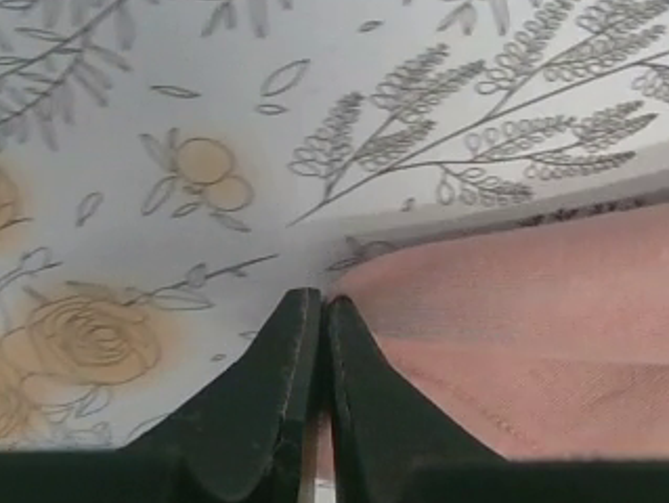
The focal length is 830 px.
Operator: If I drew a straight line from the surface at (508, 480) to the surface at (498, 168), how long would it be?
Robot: 0.113 m
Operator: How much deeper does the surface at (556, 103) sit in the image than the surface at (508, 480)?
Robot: 0.100 m
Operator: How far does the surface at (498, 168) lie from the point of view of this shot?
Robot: 0.141 m
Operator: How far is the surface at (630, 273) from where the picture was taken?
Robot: 0.147 m
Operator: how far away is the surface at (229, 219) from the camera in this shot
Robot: 0.150 m
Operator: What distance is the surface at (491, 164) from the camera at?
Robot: 0.141 m
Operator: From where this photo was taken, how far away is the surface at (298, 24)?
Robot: 0.125 m
